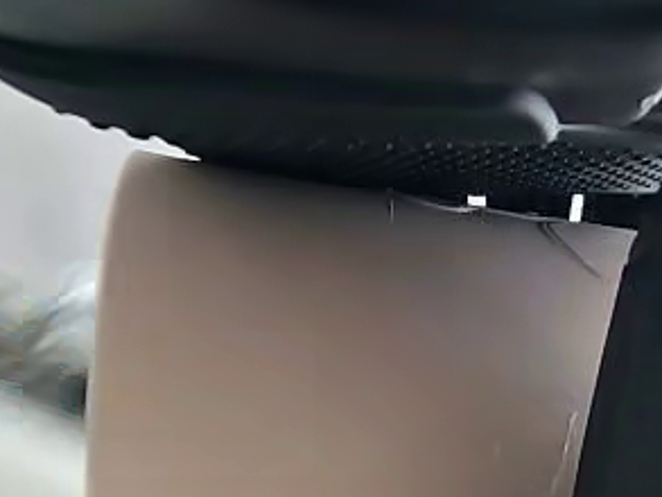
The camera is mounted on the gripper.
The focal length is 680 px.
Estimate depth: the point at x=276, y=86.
Depth: 6.9 centimeters.
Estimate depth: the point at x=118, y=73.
Depth: 7.1 centimeters.
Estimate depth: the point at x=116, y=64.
Depth: 7.1 centimeters.
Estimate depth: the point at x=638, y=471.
Depth: 6.8 centimeters.
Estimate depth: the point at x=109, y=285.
Depth: 9.2 centimeters.
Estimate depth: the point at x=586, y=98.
Depth: 6.0 centimeters.
